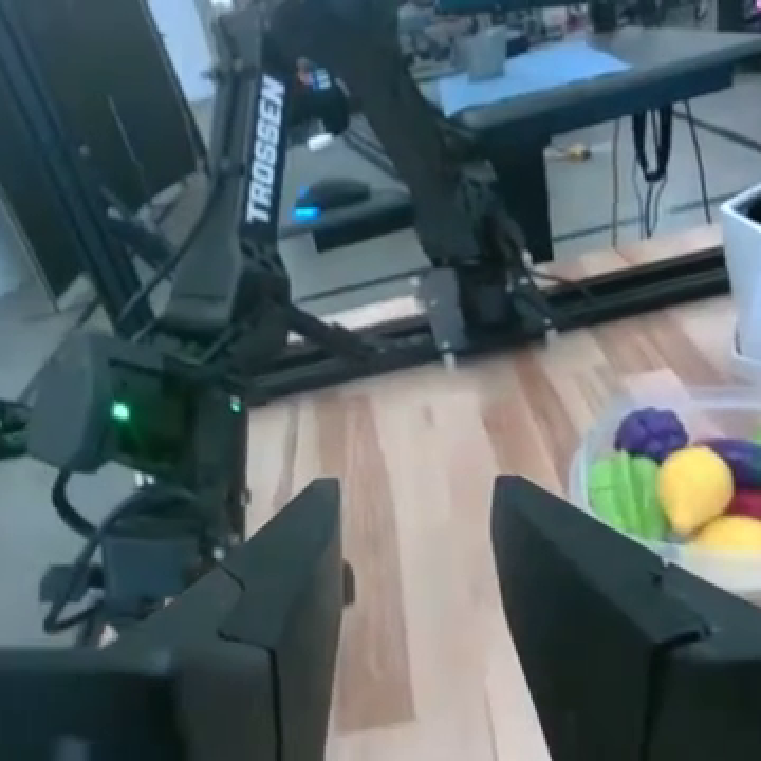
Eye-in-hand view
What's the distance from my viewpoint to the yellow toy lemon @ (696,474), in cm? ~41.0 centimetres
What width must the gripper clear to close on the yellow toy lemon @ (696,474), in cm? ~4.5 centimetres
